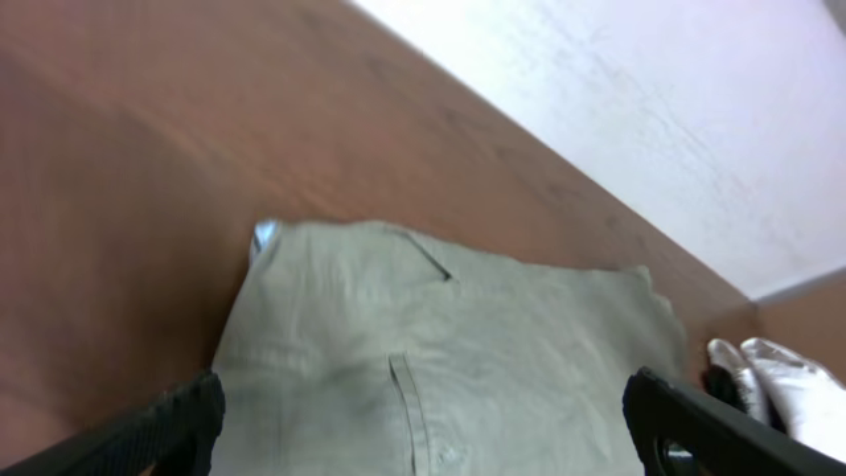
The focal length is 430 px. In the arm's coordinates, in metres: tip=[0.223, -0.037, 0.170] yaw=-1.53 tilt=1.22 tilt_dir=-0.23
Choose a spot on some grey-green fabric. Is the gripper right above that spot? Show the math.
Grey-green fabric: pixel (424, 357)
Where the gripper would land: below the picture
Error right in the picture ~ 0.114 m
Error up in the picture ~ 0.088 m
Picture right, in the arm's axes = (cos(yaw), sin(yaw)) = (cos(-1.53), sin(-1.53)) = (0.041, -0.999)
Picture up, in the arm's axes = (-sin(yaw), cos(yaw)) = (0.999, 0.041)
Move = error right * picture right + error up * picture up = 0.114 * (0.041, -0.999) + 0.088 * (0.999, 0.041) = (0.093, -0.110) m
Goal = tip + move = (0.223, -0.037) + (0.093, -0.110) = (0.316, -0.147) m
Length of the move = sqrt(0.093**2 + (-0.110)**2) = 0.144 m
Lined up (within 0.02 m)? 0.144 >= 0.02, so no
